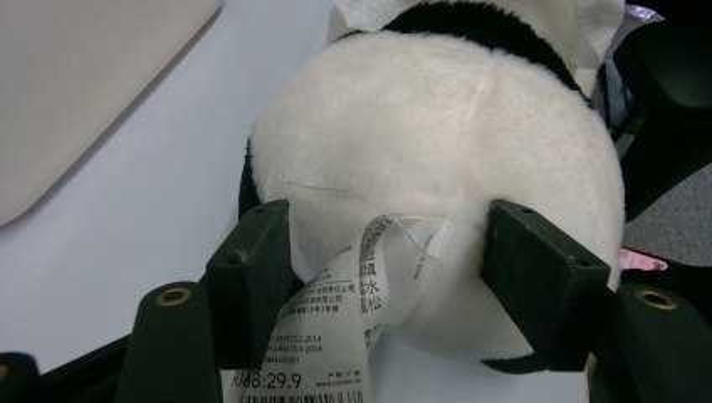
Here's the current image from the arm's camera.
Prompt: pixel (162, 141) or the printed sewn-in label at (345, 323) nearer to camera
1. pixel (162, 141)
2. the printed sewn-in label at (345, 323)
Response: 2. the printed sewn-in label at (345, 323)

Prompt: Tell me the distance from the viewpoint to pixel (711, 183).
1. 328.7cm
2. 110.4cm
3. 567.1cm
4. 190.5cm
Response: 2. 110.4cm

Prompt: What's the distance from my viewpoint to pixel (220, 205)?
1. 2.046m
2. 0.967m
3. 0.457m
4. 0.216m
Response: 4. 0.216m

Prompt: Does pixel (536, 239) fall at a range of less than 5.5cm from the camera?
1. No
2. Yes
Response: 1. No

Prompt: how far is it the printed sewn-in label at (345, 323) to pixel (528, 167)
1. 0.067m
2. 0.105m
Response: 1. 0.067m

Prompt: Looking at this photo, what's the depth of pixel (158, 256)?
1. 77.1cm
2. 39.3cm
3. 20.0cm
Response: 3. 20.0cm

